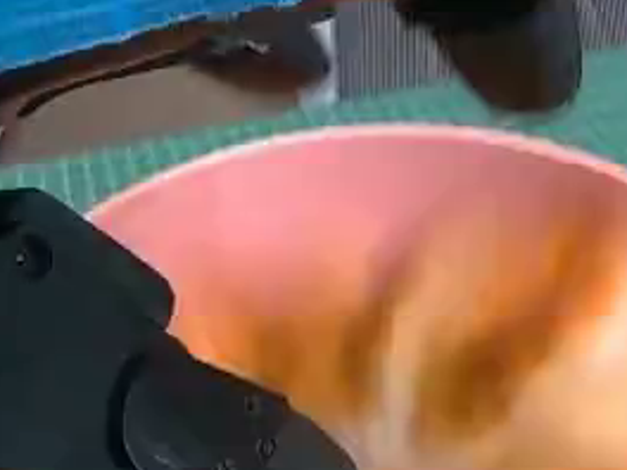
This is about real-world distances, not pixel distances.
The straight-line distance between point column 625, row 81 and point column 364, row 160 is 0.248 meters.
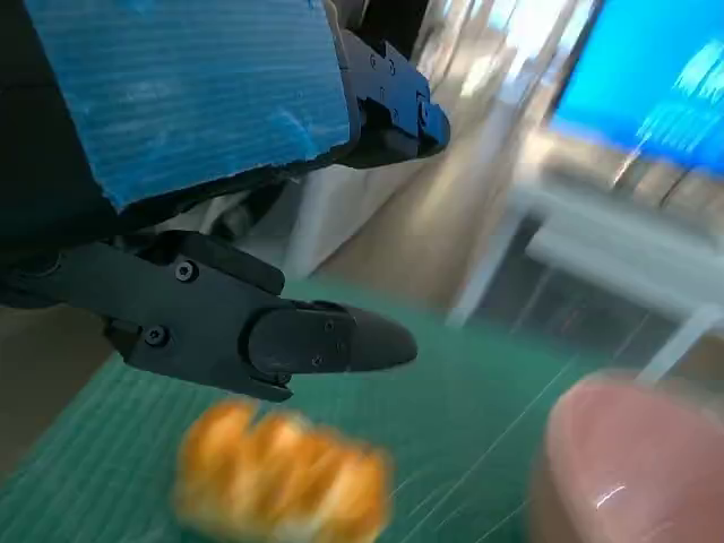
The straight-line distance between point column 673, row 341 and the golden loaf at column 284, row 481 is 1.340 meters.
